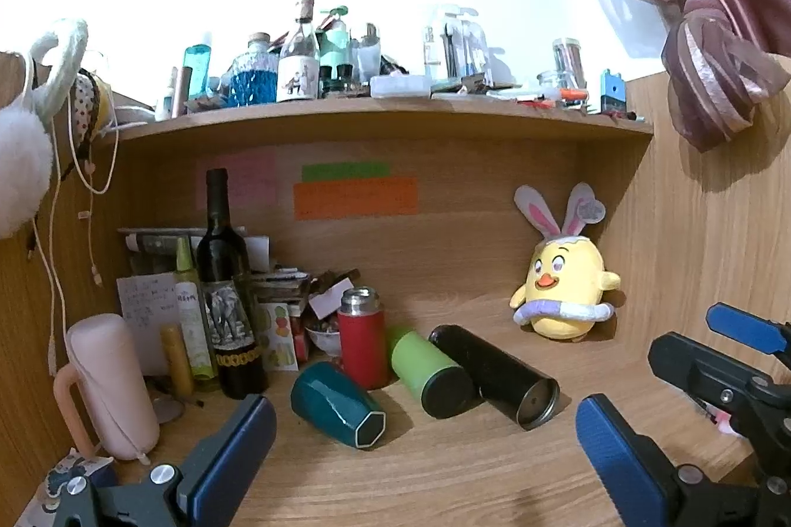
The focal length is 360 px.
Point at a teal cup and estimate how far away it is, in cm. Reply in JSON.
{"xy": [339, 406], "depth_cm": 33.8}
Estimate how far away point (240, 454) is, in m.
0.080
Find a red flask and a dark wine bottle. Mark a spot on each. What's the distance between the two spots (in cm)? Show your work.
Red flask: at (362, 344), depth: about 44.5 cm
Dark wine bottle: at (228, 291), depth: about 38.8 cm
Gap in the image plane: about 17.1 cm
Depth gap = 44.5 - 38.8 = 5.7 cm
Distance = sqrt(gap in the image plane^2 + depth gap^2) = sqrt(17.1^2 + 5.7^2) = 18.0 cm
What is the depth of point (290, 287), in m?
0.481
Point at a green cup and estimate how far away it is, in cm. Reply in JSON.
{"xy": [430, 373], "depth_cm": 38.9}
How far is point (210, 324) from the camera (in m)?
0.392
